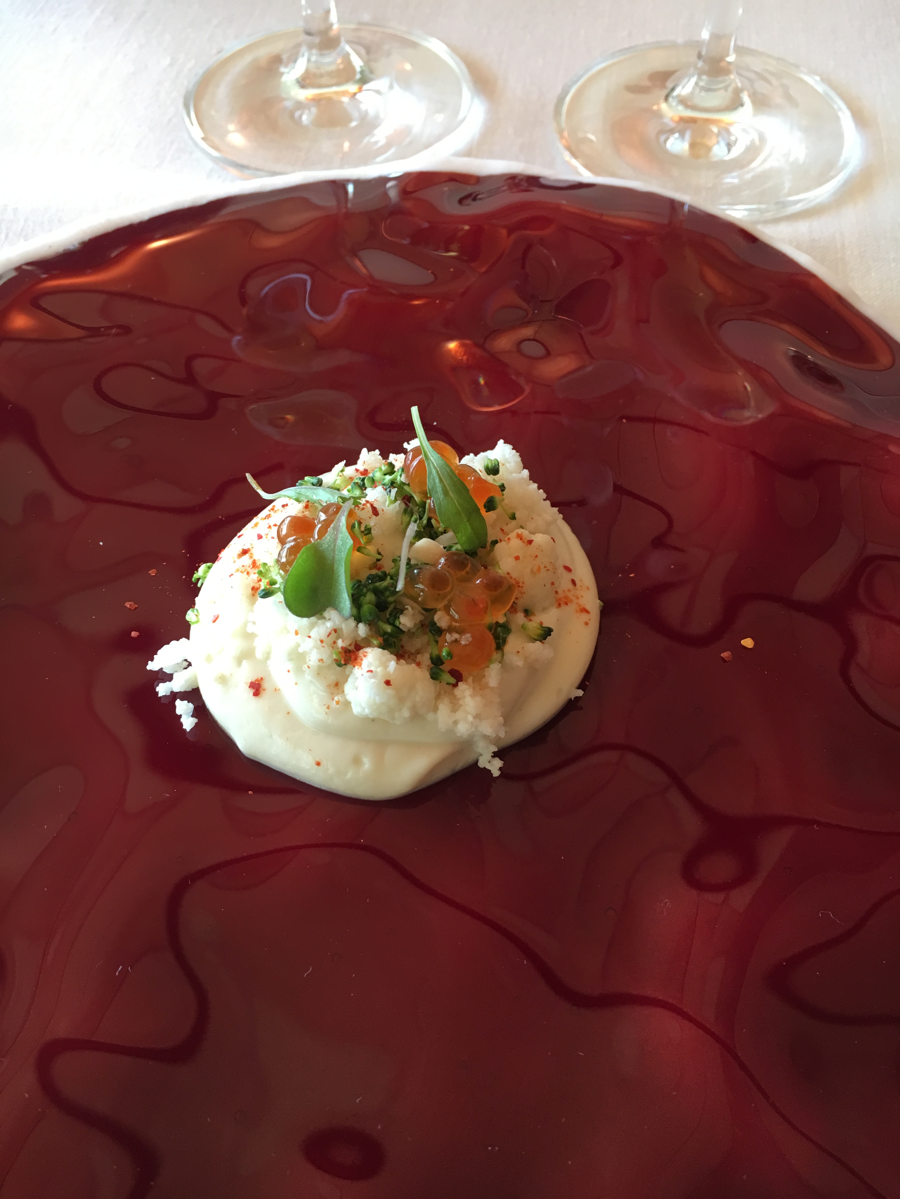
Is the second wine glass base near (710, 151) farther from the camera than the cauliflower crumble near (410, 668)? yes
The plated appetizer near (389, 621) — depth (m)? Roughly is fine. ~0.23 m
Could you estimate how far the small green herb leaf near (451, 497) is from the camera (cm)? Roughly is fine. ~23 cm
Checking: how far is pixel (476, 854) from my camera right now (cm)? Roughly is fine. ~23 cm
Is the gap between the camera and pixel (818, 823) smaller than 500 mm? yes
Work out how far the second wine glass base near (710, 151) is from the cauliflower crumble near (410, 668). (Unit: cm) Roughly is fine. ~17 cm
